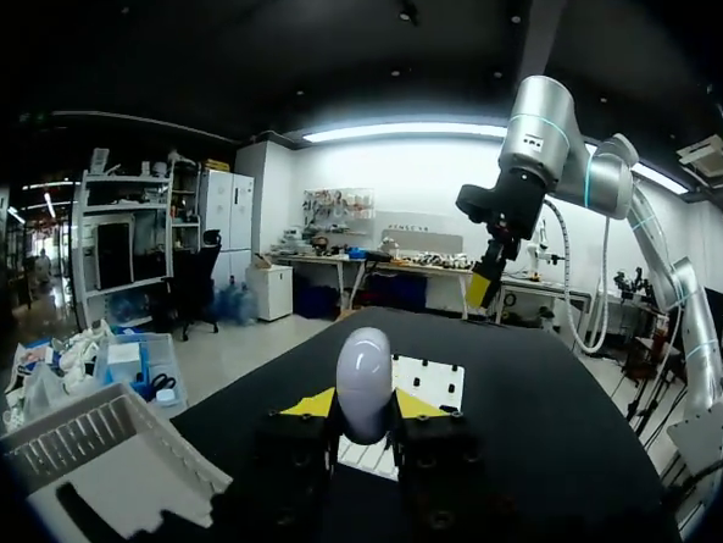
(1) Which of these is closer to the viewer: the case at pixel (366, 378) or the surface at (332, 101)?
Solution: the case at pixel (366, 378)
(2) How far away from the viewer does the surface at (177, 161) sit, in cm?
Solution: about 236.0 cm
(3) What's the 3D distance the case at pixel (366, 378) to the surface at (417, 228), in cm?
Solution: about 329.9 cm
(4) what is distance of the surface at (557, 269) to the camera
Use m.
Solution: about 2.441 m
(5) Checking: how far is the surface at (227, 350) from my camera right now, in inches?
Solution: about 79.8 in
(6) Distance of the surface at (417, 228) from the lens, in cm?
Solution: about 325.7 cm
